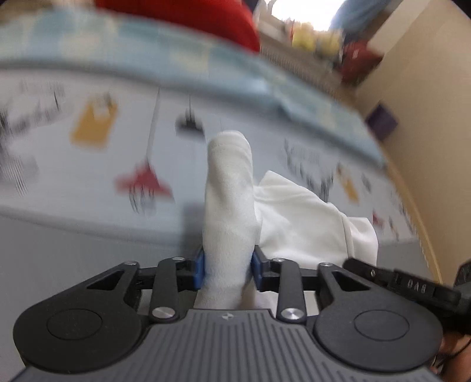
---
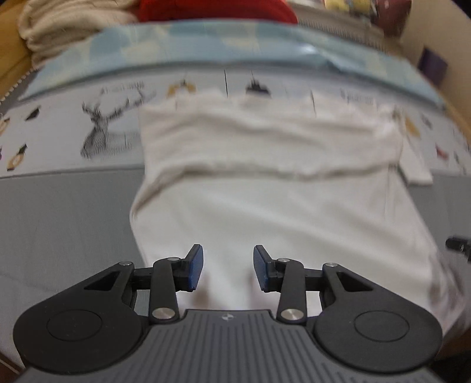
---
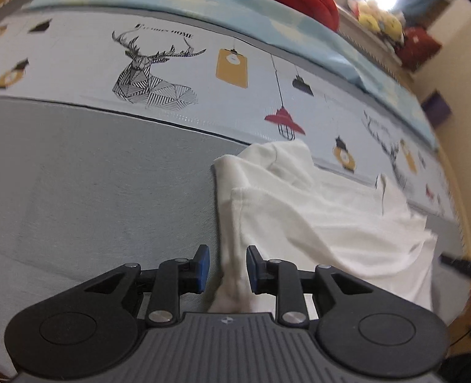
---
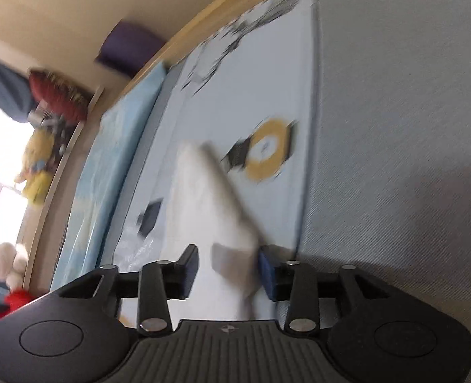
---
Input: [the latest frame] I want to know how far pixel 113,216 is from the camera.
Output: 45.9 cm.
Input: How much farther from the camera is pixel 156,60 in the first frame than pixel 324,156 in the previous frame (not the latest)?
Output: 8.0 cm.
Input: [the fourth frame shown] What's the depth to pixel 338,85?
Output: 17.8 cm.
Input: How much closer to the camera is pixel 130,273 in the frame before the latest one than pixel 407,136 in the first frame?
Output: 101.8 cm.
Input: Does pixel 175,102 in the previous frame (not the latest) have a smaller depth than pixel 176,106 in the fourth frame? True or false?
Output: True.
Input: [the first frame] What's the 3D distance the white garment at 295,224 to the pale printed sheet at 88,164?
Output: 25.9 cm.
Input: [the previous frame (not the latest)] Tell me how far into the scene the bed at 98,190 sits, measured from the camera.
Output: 20.5 cm.
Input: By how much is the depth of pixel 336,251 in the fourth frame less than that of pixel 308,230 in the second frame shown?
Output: 11.6 cm.
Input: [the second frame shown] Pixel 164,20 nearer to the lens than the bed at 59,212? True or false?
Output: False.
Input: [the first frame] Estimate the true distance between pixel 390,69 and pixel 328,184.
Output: 138.4 cm.
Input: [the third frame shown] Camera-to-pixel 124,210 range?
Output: 20.9 cm.
